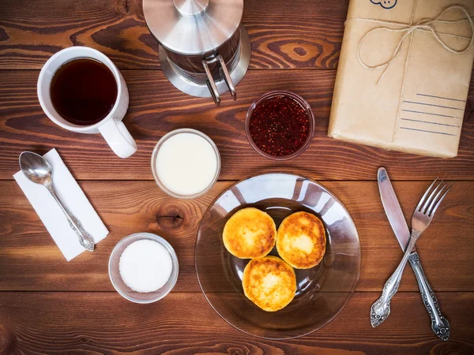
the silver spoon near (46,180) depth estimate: 24.0 inches
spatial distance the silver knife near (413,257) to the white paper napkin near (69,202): 16.1 inches
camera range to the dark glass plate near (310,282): 24.4 inches
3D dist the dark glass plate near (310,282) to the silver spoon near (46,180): 13.0 inches
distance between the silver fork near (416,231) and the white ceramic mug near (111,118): 14.4 inches
